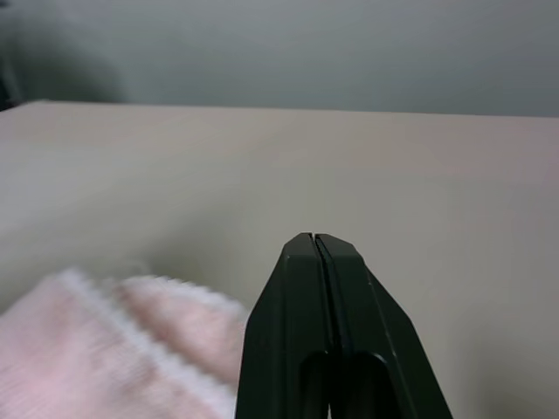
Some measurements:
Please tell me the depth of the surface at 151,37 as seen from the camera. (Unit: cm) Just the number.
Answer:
82.7
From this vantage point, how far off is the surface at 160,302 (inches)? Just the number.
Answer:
6.5
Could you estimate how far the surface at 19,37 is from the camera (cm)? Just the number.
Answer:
92.0
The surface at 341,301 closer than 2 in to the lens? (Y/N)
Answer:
N
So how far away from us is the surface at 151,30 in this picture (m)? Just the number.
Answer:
0.820
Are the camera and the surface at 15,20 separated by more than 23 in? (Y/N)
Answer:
Y
